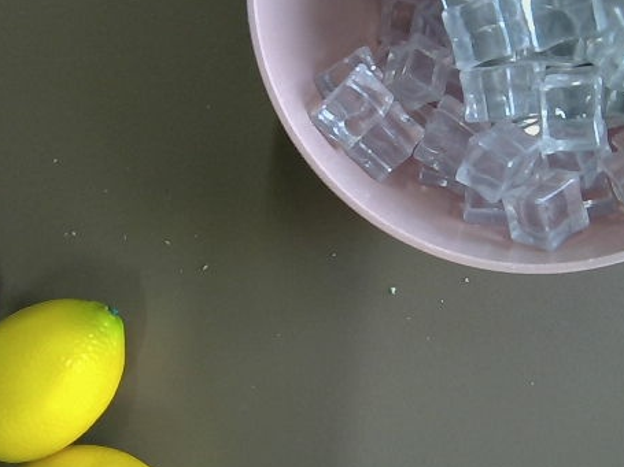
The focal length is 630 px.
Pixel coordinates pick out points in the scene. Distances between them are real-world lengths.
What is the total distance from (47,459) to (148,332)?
3.00 inches

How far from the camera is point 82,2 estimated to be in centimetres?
33.9

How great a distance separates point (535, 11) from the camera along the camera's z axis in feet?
0.71

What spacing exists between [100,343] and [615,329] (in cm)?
25.1

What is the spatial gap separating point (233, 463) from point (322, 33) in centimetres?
22.7

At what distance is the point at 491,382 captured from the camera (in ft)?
1.04

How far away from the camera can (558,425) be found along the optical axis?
12.33 inches

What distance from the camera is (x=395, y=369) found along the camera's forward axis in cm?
32.6

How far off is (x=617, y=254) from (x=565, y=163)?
4.0 cm

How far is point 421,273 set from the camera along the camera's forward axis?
0.32 metres

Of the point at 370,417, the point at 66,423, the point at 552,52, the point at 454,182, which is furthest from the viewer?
the point at 370,417

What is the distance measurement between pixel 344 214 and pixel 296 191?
1.08 inches

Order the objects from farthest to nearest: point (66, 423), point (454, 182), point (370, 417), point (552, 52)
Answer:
point (370, 417) > point (66, 423) > point (454, 182) > point (552, 52)

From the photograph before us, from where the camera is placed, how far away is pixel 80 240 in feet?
1.15

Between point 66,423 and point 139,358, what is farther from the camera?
point 139,358

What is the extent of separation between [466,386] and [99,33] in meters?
0.26

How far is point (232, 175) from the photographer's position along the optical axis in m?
0.33

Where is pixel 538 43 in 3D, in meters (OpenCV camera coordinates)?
(0.080, -0.068, 0.220)

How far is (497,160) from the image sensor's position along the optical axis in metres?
0.23

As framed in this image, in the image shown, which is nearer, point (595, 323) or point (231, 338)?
point (595, 323)

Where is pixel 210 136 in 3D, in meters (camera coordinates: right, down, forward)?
(-0.052, -0.050, 0.333)

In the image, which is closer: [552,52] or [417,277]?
[552,52]

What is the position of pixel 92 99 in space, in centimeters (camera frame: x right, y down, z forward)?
(-11.5, -7.1, 34.2)
